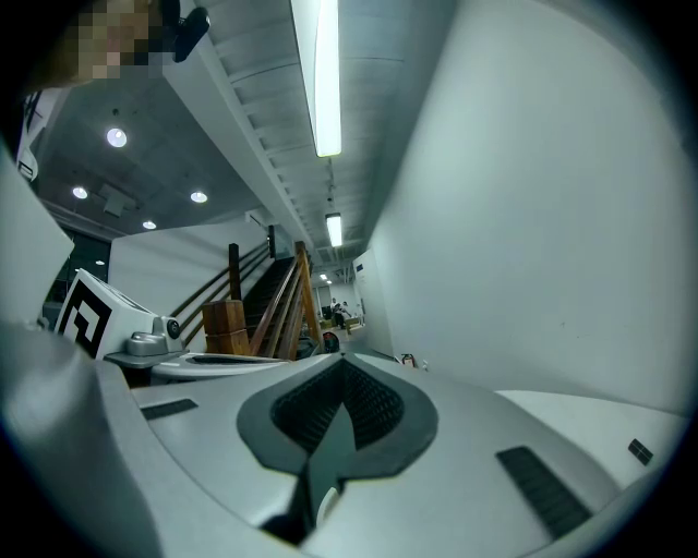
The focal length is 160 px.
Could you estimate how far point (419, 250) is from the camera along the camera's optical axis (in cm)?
125.6

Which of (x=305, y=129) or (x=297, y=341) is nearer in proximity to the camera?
(x=305, y=129)

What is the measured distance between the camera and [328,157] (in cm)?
146.4

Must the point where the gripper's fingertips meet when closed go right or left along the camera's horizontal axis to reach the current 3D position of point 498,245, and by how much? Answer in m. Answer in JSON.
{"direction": "right", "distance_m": 0.624}

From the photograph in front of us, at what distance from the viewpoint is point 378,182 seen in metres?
1.81

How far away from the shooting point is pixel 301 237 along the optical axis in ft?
9.23

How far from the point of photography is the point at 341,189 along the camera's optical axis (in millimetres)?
2028

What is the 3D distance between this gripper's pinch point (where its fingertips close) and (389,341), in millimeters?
2986

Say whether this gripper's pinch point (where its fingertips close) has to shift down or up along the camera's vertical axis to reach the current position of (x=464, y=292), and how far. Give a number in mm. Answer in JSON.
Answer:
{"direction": "down", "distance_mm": 43}

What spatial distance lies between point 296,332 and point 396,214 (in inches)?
72.55

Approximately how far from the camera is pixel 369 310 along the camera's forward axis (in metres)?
3.33

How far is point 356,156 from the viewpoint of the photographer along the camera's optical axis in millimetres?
1501

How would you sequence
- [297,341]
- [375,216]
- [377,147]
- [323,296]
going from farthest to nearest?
[323,296], [375,216], [297,341], [377,147]

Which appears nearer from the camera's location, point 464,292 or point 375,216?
point 464,292

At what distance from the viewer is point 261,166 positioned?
3.686ft

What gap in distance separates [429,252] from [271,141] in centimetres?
159.5

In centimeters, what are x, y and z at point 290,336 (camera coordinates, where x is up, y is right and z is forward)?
(-70.6, -65.1, 179.7)

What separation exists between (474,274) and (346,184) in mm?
1818

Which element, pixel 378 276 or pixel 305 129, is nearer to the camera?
pixel 305 129

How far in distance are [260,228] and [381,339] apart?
4.72m

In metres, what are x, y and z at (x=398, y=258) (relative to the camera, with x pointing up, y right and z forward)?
(0.183, 0.569, 1.764)

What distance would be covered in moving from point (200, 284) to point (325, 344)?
294.4cm

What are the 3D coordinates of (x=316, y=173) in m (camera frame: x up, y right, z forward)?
(1.142, -0.337, 1.670)

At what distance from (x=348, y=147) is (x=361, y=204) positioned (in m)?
1.14

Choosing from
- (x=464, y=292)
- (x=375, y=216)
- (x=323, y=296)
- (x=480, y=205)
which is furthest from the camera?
(x=323, y=296)

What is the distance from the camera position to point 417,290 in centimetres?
143.8

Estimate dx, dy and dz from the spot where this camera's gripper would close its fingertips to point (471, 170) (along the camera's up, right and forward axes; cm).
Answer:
(51.6, 55.7, 44.5)
